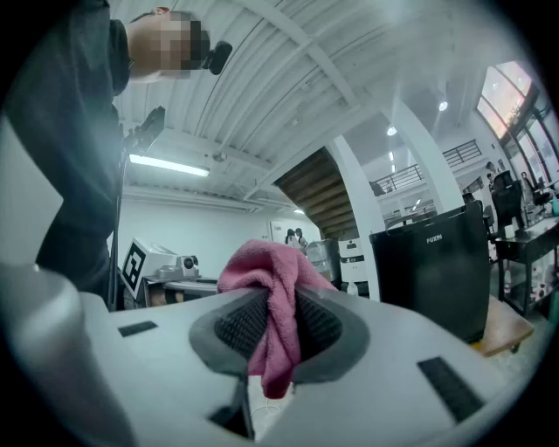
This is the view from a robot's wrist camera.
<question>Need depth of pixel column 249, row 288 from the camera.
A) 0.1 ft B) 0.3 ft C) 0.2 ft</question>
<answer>B</answer>
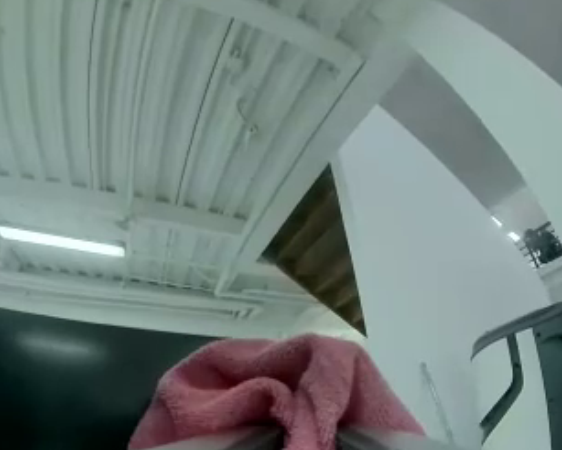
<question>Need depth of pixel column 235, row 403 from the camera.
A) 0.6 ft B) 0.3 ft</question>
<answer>B</answer>
